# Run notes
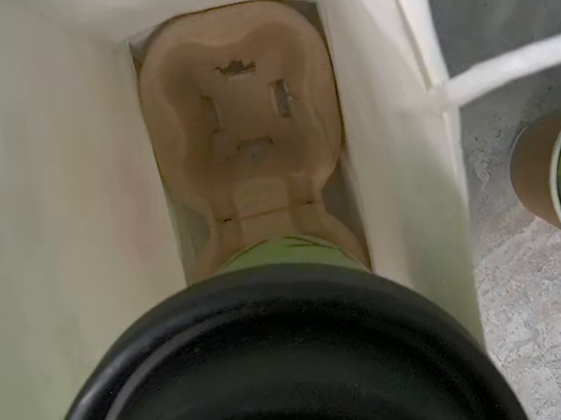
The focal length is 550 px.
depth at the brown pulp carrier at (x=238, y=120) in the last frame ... 13.3 inches
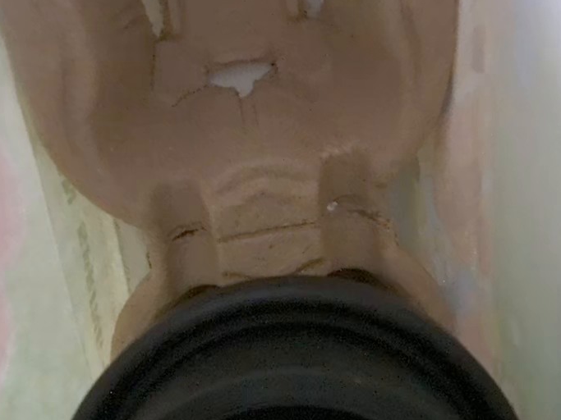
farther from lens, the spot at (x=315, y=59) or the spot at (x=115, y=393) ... the spot at (x=315, y=59)
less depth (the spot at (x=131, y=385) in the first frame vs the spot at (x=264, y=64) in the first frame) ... the spot at (x=131, y=385) in the first frame
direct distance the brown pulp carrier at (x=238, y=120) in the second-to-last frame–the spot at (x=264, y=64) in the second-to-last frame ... 1.4 inches
